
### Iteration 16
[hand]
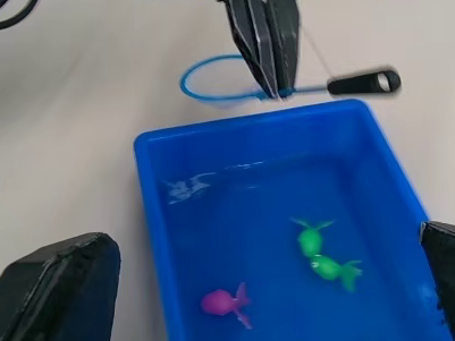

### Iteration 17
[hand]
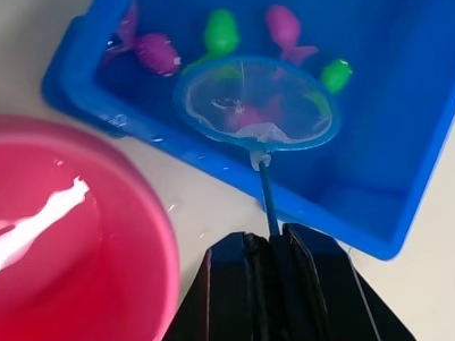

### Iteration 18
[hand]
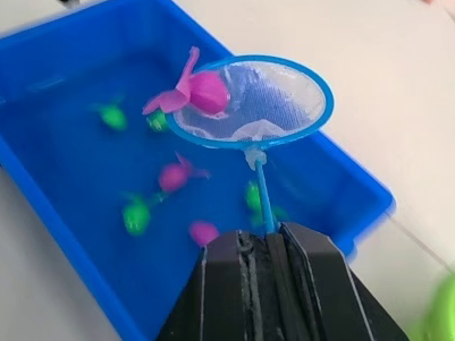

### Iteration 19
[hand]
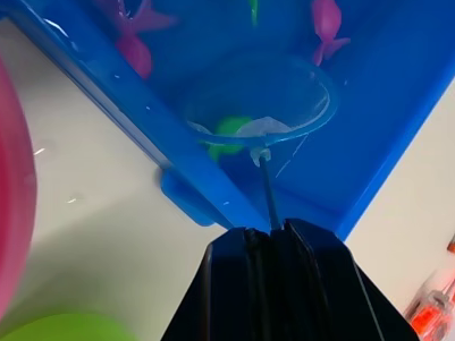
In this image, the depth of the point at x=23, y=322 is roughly 19 cm.
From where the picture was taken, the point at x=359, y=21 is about 25 cm away.
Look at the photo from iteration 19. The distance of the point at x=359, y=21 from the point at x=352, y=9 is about 1 cm.
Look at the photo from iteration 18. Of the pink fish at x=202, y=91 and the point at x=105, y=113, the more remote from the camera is the point at x=105, y=113.
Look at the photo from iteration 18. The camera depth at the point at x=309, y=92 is 22 cm.
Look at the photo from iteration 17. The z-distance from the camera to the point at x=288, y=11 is 26 cm.
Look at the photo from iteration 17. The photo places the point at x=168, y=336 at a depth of 6 cm.
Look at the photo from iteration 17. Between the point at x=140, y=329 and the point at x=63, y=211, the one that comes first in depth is the point at x=140, y=329.
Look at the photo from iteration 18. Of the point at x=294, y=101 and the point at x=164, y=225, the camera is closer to the point at x=294, y=101.
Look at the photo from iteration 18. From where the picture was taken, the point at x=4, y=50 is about 34 cm away.
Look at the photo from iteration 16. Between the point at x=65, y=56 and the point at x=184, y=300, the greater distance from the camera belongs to the point at x=65, y=56.
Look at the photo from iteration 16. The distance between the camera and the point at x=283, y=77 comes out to 22 cm.
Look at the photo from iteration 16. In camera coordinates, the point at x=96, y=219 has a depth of 35 cm.
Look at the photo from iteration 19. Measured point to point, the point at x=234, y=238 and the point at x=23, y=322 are 15 cm apart.
